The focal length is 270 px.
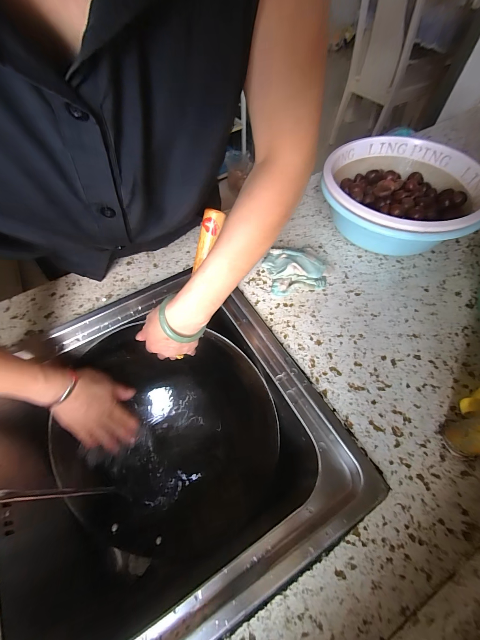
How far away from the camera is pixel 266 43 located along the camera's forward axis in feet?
0.63

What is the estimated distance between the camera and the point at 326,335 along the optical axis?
15.59 inches

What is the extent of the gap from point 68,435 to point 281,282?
0.42 m

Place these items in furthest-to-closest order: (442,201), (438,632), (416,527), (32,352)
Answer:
(442,201), (32,352), (416,527), (438,632)

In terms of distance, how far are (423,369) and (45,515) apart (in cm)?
54.4

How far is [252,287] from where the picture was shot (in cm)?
44.3

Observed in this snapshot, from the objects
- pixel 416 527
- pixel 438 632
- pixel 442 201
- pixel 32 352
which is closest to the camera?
pixel 438 632

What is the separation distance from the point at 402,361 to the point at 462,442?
0.11 meters

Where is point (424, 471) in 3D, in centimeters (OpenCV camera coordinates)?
(20.0, 16.4, 30.7)

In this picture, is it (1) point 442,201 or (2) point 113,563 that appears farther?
(1) point 442,201

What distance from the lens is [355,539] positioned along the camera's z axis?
279 millimetres

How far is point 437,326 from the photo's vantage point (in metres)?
0.40

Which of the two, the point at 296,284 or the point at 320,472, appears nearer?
the point at 320,472

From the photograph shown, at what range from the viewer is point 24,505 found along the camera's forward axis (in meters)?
0.34

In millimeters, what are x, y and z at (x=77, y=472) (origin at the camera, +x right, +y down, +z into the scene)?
(-261, 244, 435)

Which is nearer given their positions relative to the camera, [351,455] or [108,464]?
[351,455]

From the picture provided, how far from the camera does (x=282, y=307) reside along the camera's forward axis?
0.42 metres

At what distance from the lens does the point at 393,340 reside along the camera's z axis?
38.9 centimetres

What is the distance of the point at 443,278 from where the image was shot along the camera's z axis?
0.44 meters

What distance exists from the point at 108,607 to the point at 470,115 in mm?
1312

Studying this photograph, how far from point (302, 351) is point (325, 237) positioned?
0.24m

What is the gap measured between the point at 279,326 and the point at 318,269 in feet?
0.39

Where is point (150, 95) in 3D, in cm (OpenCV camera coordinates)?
(-6.5, -16.3, 18.8)
